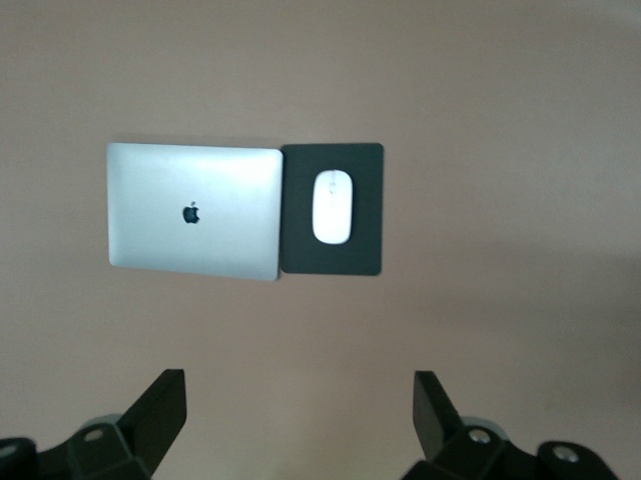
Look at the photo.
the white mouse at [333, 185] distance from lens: 60.5cm.
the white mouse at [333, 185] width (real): 6.1cm.
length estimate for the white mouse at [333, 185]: 11.6cm.
